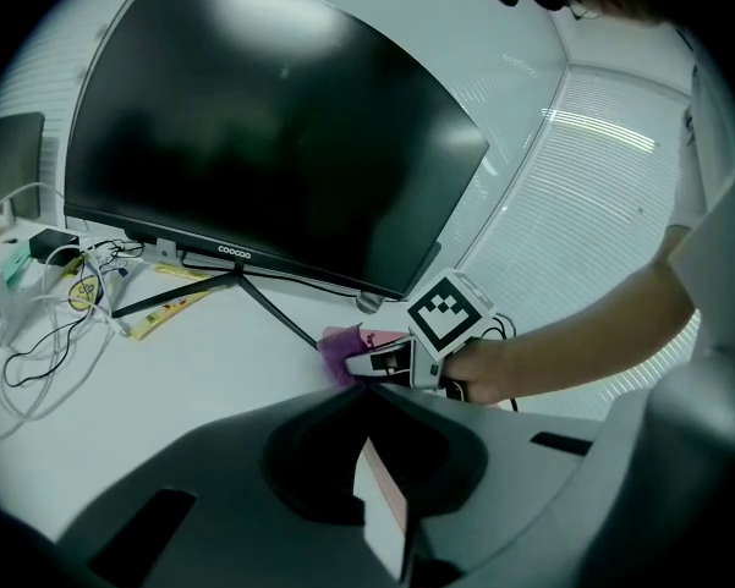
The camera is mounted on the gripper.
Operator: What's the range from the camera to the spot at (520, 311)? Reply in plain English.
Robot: Looks like 0.562 m.
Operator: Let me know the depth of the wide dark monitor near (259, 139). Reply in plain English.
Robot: I'd estimate 0.154 m.
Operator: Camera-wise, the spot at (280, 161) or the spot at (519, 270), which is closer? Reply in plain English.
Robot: The nearer one is the spot at (280, 161).
